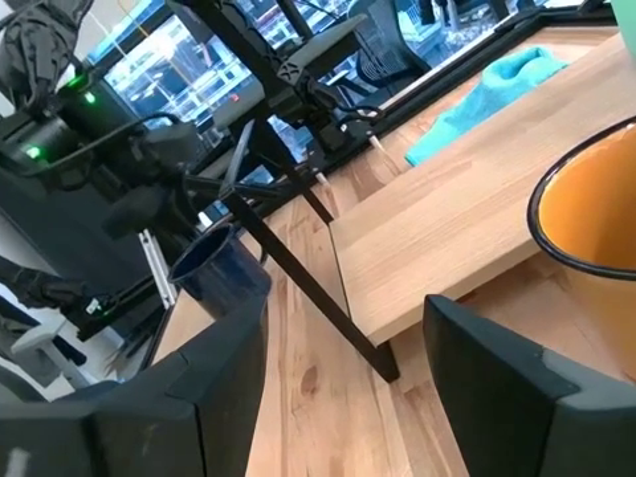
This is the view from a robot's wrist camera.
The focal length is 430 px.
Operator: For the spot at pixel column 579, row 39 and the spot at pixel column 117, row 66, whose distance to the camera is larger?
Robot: I think the spot at pixel column 117, row 66.
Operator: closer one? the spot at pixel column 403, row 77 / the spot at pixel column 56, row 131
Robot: The spot at pixel column 56, row 131 is nearer.
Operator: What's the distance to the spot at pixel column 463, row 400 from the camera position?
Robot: I'd say 0.08m.
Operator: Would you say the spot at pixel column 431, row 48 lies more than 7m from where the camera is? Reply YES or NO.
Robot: NO
